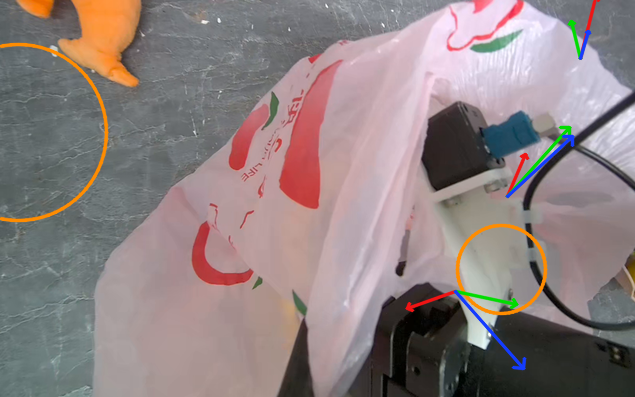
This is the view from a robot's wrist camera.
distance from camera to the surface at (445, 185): 0.119 meters
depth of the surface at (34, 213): 0.210 meters
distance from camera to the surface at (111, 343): 0.201 meters
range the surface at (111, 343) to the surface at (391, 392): 0.205 meters
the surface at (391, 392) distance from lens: 0.106 meters
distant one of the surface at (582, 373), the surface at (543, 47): the surface at (543, 47)
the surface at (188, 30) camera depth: 0.258 meters
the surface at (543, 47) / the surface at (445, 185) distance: 0.089 meters
